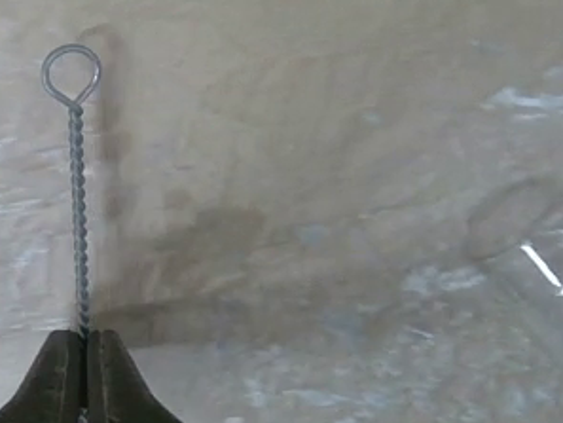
Question: Straight-line distance, point (268, 420) to point (395, 327)? Answer in cm. Roughly is fine. Number only.
Answer: 3

Question: what depth is point (169, 387) at
Answer in cm. Roughly is fine. Number only.
Answer: 15

Question: What's the camera's distance to point (421, 365)? Answer in cm. Roughly is fine. Number only.
Answer: 15

Question: Could you work out the distance between point (152, 196) and point (169, 387)? Answer in cm. Roughly is fine. Number only.
Answer: 4

